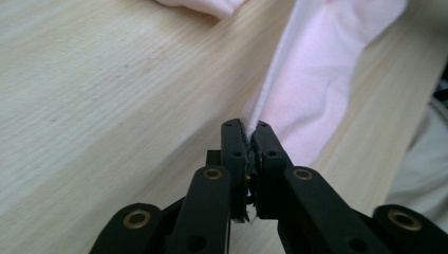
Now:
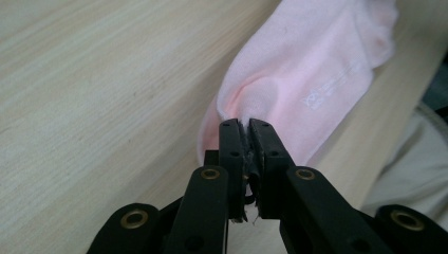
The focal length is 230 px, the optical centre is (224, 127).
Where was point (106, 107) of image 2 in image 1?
[89, 80]
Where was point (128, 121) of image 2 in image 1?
[118, 99]
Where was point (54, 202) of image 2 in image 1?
[17, 206]
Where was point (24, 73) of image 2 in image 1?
out of view
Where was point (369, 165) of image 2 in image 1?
[390, 156]
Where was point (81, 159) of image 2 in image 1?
[56, 147]
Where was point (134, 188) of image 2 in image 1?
[128, 185]
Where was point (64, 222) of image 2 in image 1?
[33, 232]
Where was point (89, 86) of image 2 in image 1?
[65, 52]
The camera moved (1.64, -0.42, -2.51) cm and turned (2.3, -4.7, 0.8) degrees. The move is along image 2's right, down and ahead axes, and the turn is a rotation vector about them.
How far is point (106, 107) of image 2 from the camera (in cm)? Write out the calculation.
In image 1: (89, 80)
Lens distortion: small
Without the rotation = (89, 80) rotated by (-2.3, 4.7, -0.8) degrees = (114, 93)
Parallax in y = 93 - 107 = -14 px
Pixels from centre = 93 - 127 = -34 px
Depth = (focal length * move down - pixels from centre * move ahead) / parallax = (230 * (-0.42) - (-34) * (-2.51)) / (-14) = (-96.6 - 85.34) / (-14) = -181.94 / (-14) = 13.0 cm
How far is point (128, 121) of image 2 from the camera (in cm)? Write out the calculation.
In image 1: (118, 99)
Lens distortion: small
Without the rotation = (118, 99) rotated by (-2.3, 4.7, -0.8) degrees = (140, 110)
Parallax in x = 140 - 128 = 12 px
Pixels from centre = 140 - 224 = -84 px
Depth = (focal length * move right - pixels from centre * move ahead) / parallax = (230 * 1.64 - (-84) * (-2.51)) / 12 = (377.2 - 210.84) / 12 = 166.36 / 12 = 13.9 cm
